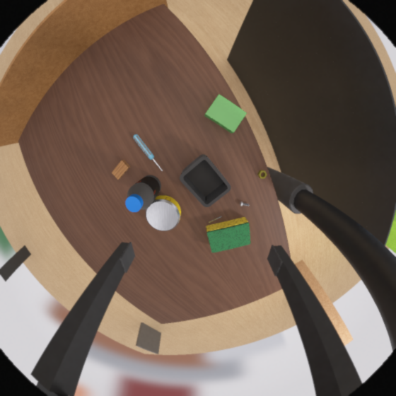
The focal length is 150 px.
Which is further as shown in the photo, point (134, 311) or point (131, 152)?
point (134, 311)

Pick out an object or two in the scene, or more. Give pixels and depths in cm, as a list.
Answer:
- screwdriver (145, 149): 31.9 cm
- can (163, 213): 35.0 cm
- nut (264, 175): 35.0 cm
- sponge (228, 235): 37.4 cm
- bin (204, 181): 35.7 cm
- box (225, 114): 28.3 cm

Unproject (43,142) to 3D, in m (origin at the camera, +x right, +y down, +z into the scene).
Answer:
(-0.507, -0.180, 0.300)

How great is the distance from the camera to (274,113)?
28.41 inches

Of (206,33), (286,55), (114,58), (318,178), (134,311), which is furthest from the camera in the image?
(134,311)

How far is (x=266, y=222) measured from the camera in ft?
1.324

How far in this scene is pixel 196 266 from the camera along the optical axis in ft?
1.502

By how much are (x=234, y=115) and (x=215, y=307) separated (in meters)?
0.713

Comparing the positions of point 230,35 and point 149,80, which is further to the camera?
point 230,35

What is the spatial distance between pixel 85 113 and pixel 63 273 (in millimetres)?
2608

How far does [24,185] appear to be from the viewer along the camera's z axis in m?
1.039

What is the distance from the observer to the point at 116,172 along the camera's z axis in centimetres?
33.4

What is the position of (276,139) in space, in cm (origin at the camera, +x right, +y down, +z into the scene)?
(51.4, -38.5, 86.5)

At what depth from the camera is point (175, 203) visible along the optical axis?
359mm

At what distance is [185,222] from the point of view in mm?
399

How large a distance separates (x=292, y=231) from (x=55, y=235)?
266.2 centimetres

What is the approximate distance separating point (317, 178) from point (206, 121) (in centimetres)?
67.4

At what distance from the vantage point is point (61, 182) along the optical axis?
351 millimetres
